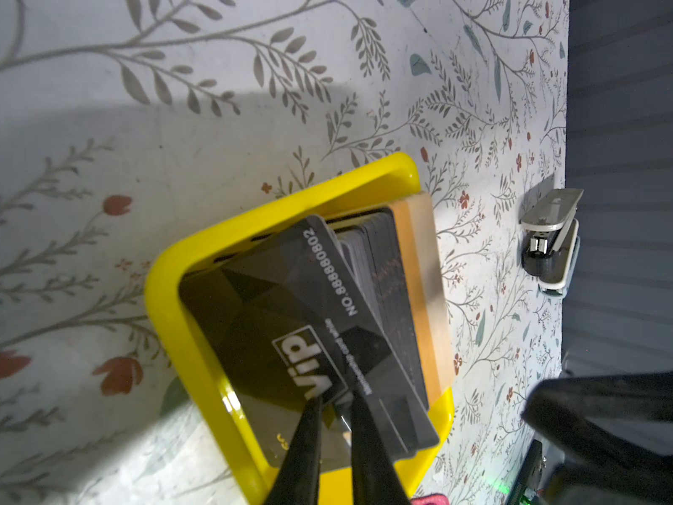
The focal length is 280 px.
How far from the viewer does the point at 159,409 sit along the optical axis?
0.091m

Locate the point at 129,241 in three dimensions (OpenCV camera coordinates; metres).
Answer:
(-0.061, -0.003, 0.082)

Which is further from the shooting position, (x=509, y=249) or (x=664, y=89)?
(x=664, y=89)

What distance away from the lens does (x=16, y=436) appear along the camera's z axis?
0.070 m

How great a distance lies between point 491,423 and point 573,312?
1.208ft

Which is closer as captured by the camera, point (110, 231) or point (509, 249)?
point (110, 231)

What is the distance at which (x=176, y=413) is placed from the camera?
9.4cm

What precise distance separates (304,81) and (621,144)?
53.6 centimetres

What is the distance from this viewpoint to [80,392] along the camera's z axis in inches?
3.05

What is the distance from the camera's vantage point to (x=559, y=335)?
49.6cm

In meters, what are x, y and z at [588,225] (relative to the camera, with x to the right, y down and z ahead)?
(0.422, -0.043, 0.479)

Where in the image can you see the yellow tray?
[166, 314]

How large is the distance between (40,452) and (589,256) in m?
0.662

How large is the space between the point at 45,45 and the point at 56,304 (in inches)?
2.38

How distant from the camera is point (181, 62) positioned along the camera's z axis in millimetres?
88

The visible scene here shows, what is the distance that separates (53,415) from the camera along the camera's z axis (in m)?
0.074

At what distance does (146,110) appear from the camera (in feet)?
0.271

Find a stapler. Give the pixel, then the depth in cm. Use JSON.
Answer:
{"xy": [551, 245], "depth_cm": 32.0}

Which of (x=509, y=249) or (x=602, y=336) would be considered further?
(x=602, y=336)
